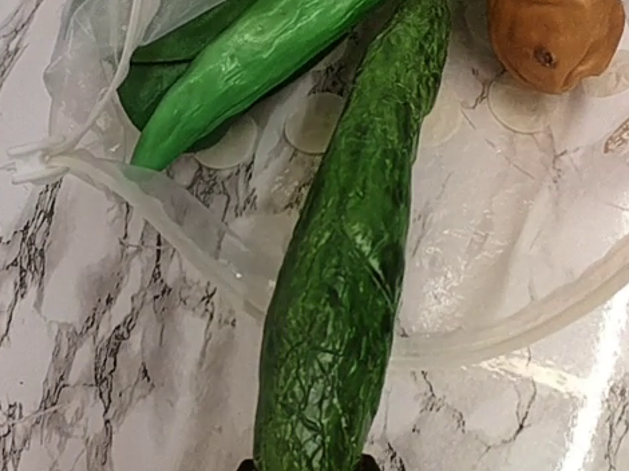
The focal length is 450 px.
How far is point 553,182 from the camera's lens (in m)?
0.153

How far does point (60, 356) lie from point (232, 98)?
138 mm

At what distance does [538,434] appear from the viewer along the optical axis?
5.23 inches

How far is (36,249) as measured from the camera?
0.196 m

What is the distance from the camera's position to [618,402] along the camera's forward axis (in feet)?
0.422

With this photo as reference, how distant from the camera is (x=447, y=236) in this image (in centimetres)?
15.7

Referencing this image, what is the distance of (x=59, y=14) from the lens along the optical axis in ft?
0.799

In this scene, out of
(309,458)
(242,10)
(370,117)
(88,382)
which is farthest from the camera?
(88,382)

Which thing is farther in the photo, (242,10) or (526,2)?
(242,10)

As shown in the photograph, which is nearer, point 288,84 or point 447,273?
point 447,273

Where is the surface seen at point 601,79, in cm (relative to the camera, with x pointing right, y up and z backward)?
(12.3, 6.7, -15.8)

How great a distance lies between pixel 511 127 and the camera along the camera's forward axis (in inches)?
6.37

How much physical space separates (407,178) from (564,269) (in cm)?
8.5

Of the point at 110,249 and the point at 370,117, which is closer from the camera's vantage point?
the point at 370,117

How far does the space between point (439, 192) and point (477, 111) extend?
3.8 centimetres

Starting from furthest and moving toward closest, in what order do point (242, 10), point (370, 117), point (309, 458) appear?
point (242, 10)
point (370, 117)
point (309, 458)

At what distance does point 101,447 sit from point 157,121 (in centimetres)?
13.6

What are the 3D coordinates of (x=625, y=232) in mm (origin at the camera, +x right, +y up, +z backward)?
(117, 2, -143)

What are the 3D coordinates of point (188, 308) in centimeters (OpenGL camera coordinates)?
(-5.0, -2.9, -17.1)

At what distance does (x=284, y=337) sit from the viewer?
85 mm

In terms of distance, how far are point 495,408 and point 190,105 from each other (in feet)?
0.476

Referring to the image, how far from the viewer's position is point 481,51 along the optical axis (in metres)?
0.173

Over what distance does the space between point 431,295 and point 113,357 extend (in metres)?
0.131
